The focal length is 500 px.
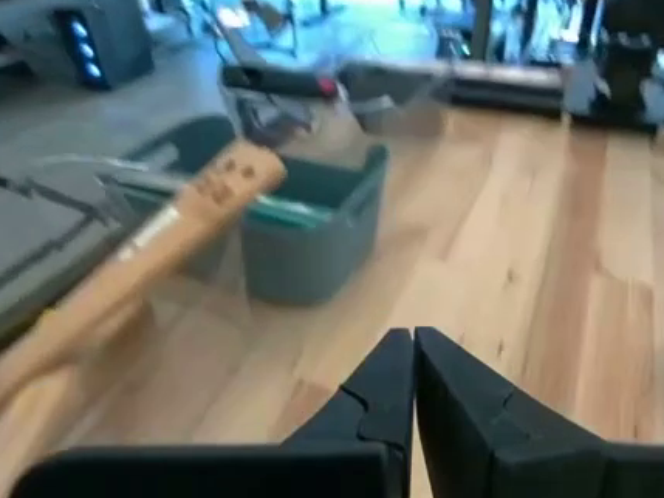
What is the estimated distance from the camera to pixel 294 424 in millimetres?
294

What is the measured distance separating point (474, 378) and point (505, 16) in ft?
9.019

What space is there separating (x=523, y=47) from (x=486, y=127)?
231.8cm

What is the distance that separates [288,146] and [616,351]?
1.068ft

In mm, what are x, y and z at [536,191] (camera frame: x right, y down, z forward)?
(201, -57, 481)

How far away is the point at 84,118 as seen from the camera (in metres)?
3.111

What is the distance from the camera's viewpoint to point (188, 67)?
377.1 cm

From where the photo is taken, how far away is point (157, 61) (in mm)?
3949

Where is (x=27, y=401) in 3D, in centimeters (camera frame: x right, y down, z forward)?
(-13.4, 6.7, 22.8)

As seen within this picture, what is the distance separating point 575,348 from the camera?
32.0 centimetres

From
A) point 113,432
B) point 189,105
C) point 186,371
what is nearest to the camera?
point 113,432

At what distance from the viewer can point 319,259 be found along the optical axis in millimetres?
336

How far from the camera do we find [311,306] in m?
0.372

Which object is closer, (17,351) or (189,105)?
(17,351)

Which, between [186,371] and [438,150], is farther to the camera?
[438,150]

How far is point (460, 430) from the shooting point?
0.068 m

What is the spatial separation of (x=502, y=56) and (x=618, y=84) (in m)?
2.114

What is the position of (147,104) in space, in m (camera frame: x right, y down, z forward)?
(-1.136, -0.896, 3.214)

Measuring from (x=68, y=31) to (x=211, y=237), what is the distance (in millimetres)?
3709

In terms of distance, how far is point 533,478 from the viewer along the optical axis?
0.151 feet

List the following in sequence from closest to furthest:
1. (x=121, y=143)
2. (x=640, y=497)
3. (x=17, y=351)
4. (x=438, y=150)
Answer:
(x=640, y=497) → (x=17, y=351) → (x=438, y=150) → (x=121, y=143)

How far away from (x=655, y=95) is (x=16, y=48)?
401.4 centimetres
